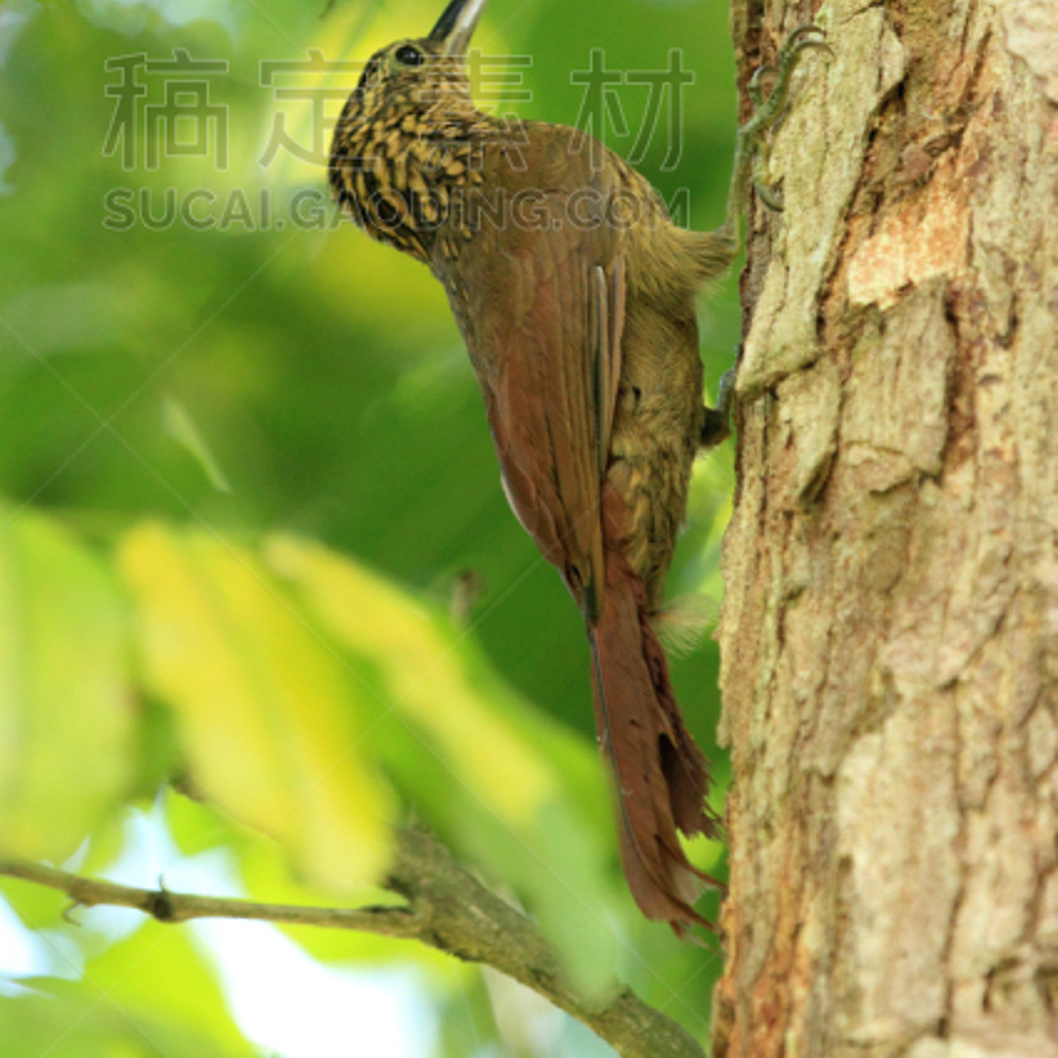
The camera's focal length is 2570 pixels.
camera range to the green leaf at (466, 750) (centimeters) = 34.1
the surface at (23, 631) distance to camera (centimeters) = 34.5
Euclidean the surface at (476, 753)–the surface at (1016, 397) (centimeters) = 13.2
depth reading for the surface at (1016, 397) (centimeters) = 42.7
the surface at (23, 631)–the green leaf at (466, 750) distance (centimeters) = 6.1
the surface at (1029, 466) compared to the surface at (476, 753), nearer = surface at (476, 753)
